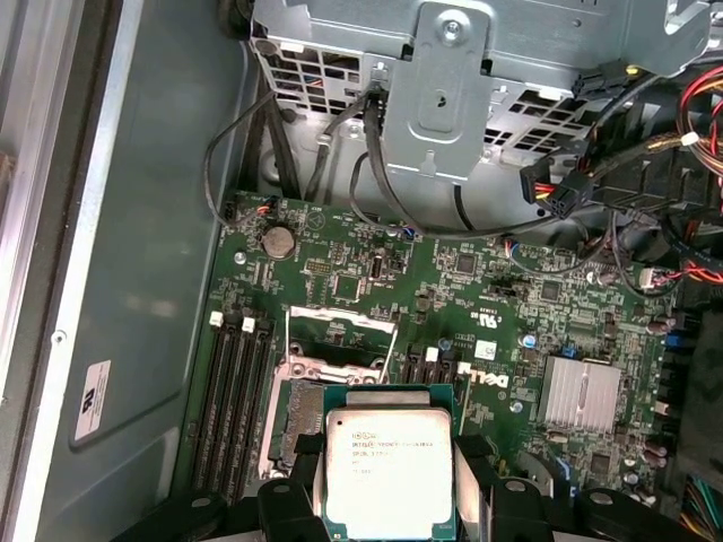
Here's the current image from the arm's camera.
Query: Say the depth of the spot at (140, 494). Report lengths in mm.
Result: about 257 mm
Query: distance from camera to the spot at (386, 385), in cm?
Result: about 16 cm
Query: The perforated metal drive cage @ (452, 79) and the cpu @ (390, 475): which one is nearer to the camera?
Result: the cpu
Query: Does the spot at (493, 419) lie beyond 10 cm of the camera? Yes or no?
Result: yes
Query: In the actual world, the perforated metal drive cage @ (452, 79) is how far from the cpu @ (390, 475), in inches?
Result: about 7 in
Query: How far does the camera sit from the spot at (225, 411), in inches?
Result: about 11 in
